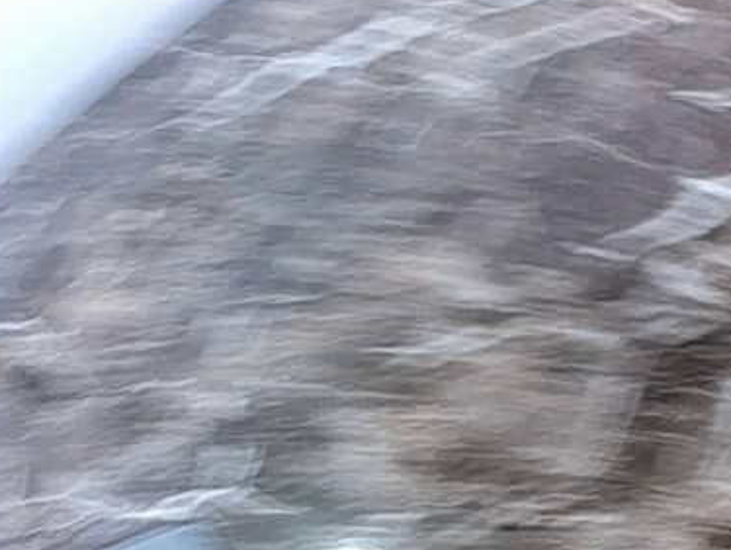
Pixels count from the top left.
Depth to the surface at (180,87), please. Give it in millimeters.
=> 474 mm
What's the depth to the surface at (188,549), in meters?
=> 0.333 m
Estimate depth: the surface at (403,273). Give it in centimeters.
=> 31.7 cm
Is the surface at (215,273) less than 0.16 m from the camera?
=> no
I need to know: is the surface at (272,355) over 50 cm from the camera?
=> no
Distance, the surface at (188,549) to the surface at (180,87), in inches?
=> 12.7 in
